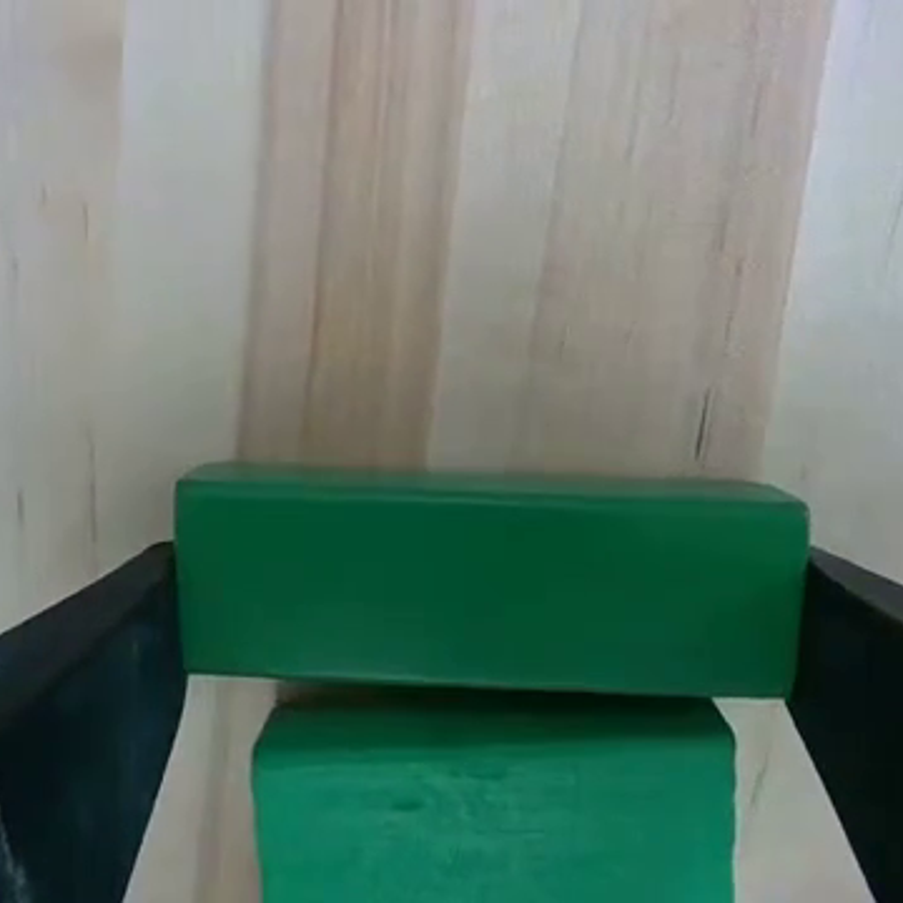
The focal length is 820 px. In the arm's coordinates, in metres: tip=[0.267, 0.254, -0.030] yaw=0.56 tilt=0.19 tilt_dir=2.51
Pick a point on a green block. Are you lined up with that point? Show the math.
Green block: pixel (490, 583)
Spot straight below the gripper: (498, 585)
Gap right in the image ~ -0.001 m
Gap up in the image ~ 0.009 m
Image right, in the arm's axes = (cos(yaw), sin(yaw)) = (cos(0.56), sin(0.56)) = (0.847, 0.531)
Image up, in the arm's axes = (-sin(yaw), cos(yaw)) = (-0.531, 0.847)
Move = gap right * image right + gap up * image up = -0.001 * (0.847, 0.531) + 0.009 * (-0.531, 0.847) = (-0.006, 0.007) m
New position = tip + move = (0.267, 0.254) + (-0.006, 0.007) = (0.261, 0.261) m
Length of the move = sqrt((-0.006)**2 + 0.007**2) = 0.009 m
Lined up (within 0.02 m)? 0.009 < 0.02, so yes
